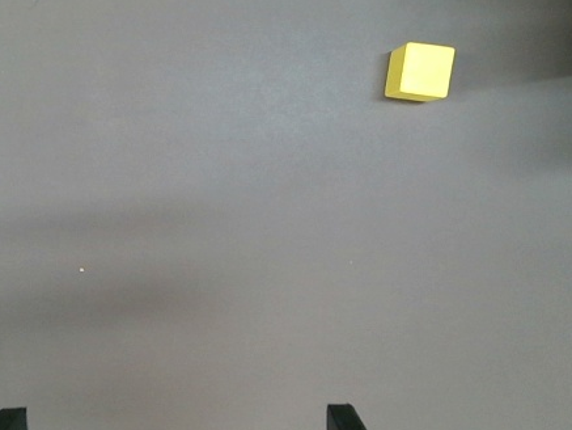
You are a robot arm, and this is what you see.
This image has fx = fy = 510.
Prompt: Depth estimate for the yellow block, please. Report lengths in millimetres. Roughly is fine. Leave out the unit.
Response: 503

Prompt: Give me the width of the yellow block, please. Report lengths in millimetres. Roughly is fine. Leave out the unit.
Response: 60

